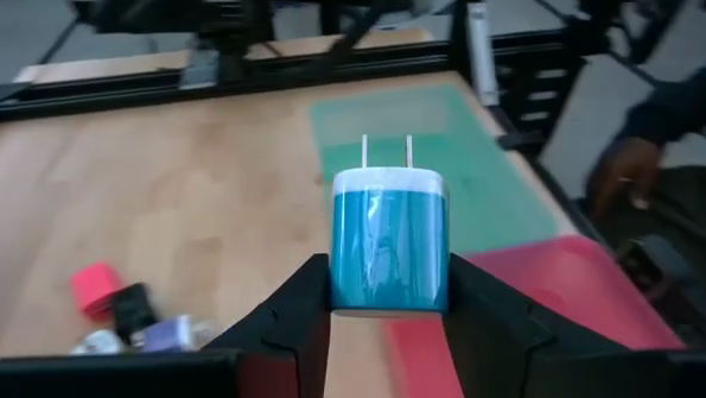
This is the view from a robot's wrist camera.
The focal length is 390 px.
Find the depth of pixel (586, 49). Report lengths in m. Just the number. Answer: 0.658
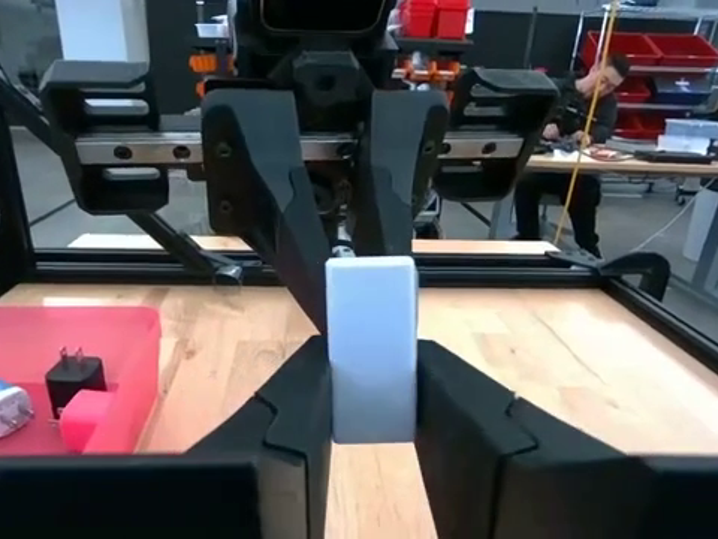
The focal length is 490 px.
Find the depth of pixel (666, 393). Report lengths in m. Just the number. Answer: 0.426
